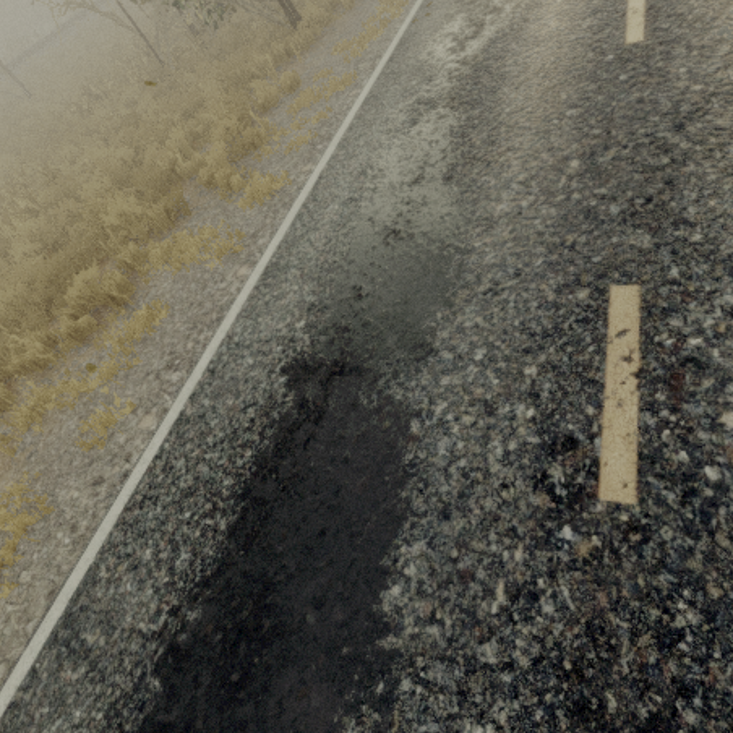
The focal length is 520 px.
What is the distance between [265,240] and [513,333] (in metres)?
3.73

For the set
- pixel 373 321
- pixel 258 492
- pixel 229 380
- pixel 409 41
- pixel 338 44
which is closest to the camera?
pixel 258 492

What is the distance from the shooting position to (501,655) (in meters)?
2.44

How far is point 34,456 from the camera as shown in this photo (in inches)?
215

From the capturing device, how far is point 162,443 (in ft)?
14.8

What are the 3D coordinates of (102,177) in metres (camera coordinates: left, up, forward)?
(4.72, 3.42, 9.26)

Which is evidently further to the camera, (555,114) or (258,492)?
(555,114)

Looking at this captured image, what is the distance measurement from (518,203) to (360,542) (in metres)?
3.03

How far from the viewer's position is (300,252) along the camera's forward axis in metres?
5.43

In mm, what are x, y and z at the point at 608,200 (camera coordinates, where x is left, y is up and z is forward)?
(-1879, 1294, 3893)

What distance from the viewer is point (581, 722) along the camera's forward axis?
7.16 ft

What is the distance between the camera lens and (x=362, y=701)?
8.47 feet

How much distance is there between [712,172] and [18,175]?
44.1 ft

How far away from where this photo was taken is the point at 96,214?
8010 millimetres

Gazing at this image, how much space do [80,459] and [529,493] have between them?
429 cm

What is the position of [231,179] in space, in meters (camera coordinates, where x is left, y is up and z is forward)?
(1.96, 2.75, 7.46)

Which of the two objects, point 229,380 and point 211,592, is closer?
point 211,592

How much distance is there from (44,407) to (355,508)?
14.6ft

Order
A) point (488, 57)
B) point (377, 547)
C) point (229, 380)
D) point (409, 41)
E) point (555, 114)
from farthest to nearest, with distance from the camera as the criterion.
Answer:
point (409, 41) → point (488, 57) → point (555, 114) → point (229, 380) → point (377, 547)

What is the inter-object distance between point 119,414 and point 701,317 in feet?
16.7

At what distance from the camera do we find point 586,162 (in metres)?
4.27

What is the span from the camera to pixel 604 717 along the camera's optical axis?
2160mm

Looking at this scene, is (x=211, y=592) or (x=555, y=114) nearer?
(x=211, y=592)
